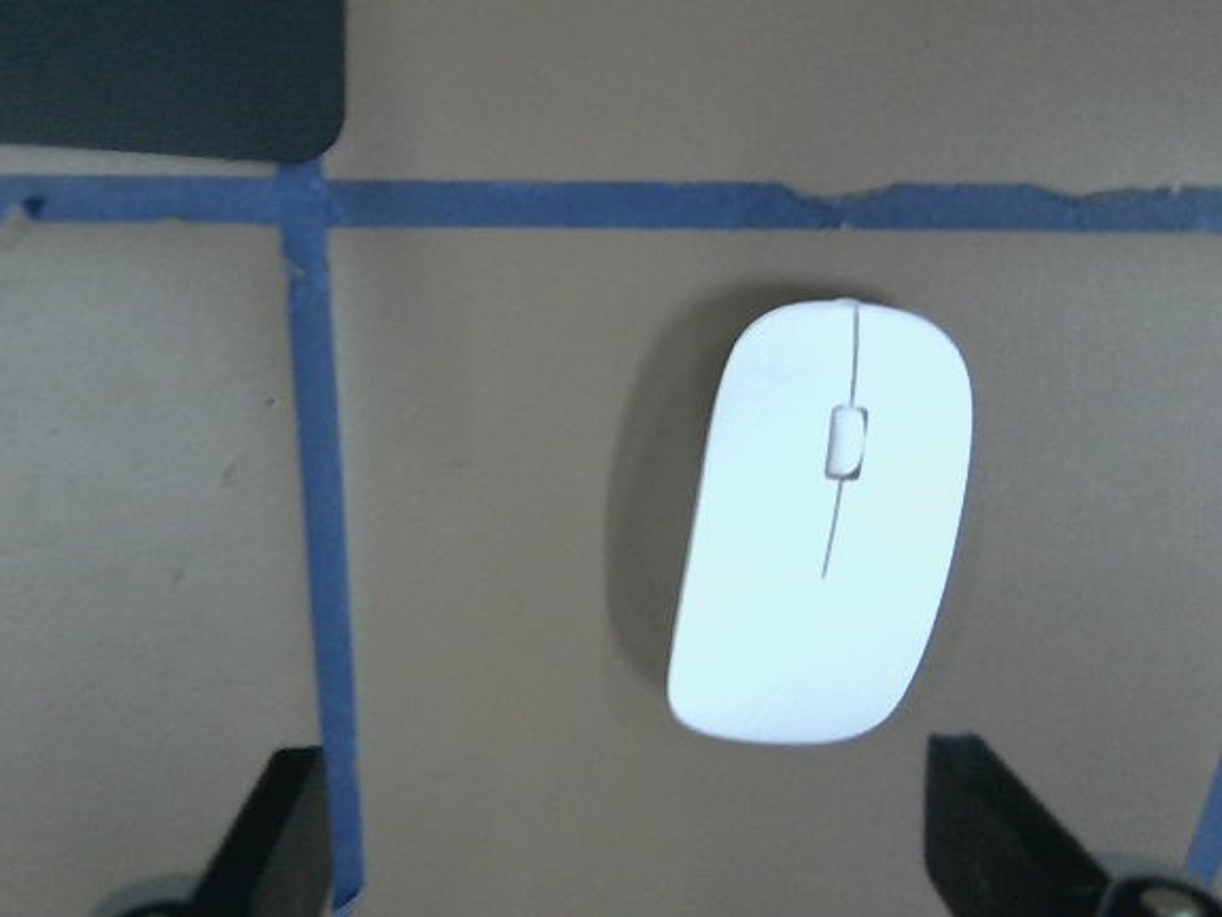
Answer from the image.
Check whether the width of the mouse @ [836, 455] is under 9 cm. Yes or no? -> yes
